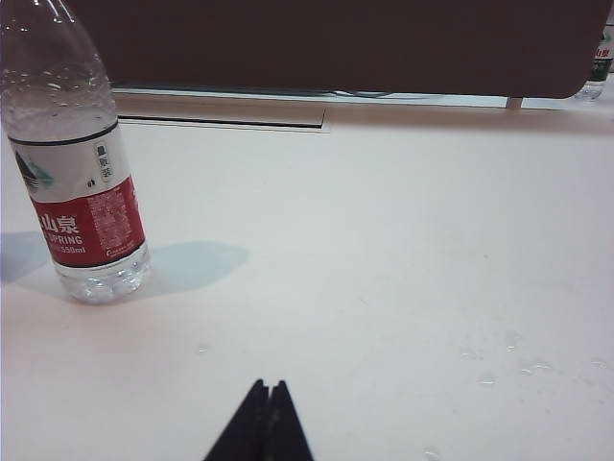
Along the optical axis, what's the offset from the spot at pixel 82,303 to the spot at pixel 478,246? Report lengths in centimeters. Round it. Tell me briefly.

7 cm.

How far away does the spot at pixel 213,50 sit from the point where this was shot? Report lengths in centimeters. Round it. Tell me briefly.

Somewhere near 73 cm.

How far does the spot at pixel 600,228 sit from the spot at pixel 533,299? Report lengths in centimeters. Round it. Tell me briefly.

Straight line: 15 cm.

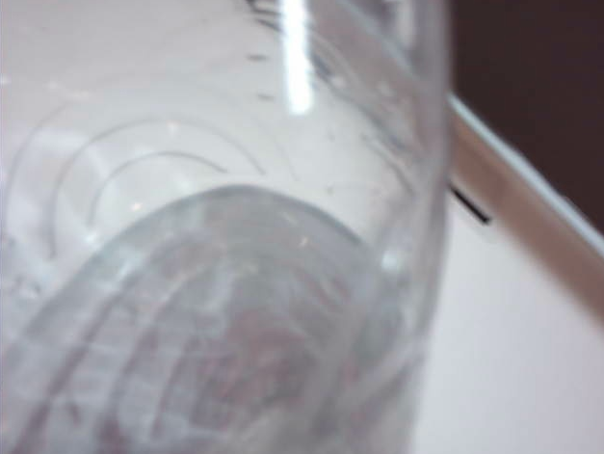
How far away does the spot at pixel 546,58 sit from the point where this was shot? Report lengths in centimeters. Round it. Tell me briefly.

Somewhere near 46 cm.

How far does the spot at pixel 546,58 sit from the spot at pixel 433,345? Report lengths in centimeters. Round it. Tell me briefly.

Straight line: 33 cm.

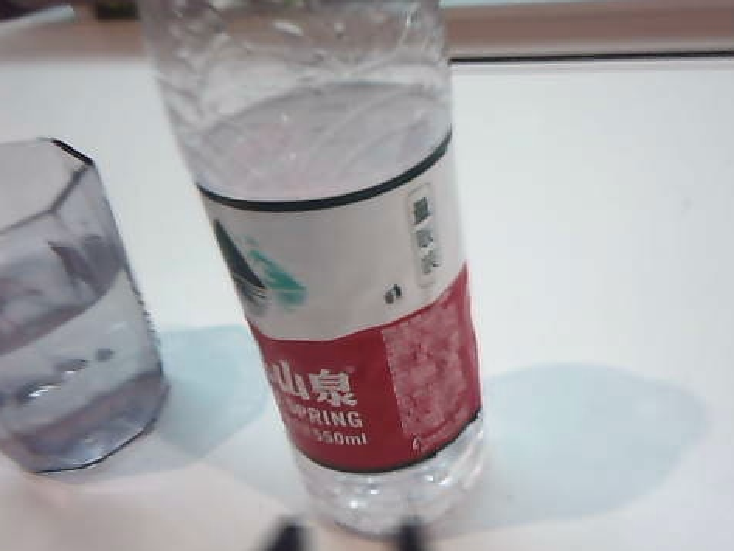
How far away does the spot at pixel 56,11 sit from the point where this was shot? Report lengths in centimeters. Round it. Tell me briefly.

Somewhere near 90 cm.

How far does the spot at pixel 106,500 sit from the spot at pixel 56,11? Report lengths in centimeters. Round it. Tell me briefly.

Straight line: 80 cm.

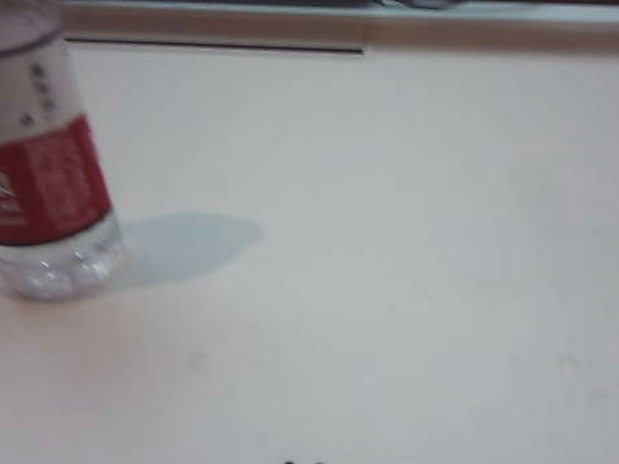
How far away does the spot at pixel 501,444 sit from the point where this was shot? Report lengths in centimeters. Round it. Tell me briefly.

Somewhere near 24 cm.

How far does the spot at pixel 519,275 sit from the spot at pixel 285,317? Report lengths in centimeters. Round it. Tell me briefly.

Straight line: 13 cm.

